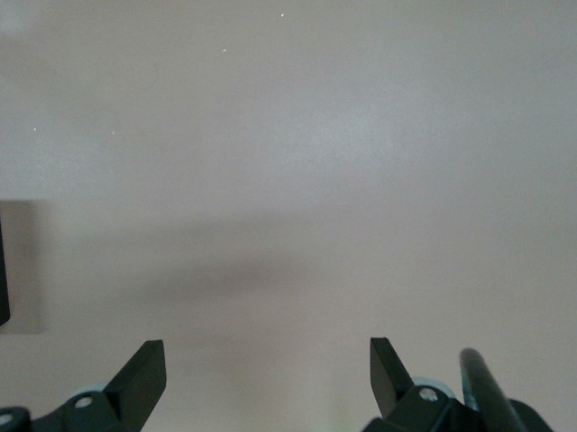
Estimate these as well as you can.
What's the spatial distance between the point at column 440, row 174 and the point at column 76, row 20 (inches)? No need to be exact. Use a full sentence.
Between the point at column 440, row 174 and the point at column 76, row 20, the distance is 27 inches.
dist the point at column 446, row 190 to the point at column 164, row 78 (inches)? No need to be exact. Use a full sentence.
The distance separating the point at column 446, row 190 and the point at column 164, row 78 is roughly 21 inches.
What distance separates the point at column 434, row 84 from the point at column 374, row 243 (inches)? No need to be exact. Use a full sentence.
The Euclidean distance from the point at column 434, row 84 to the point at column 374, row 243 measures 12 inches.
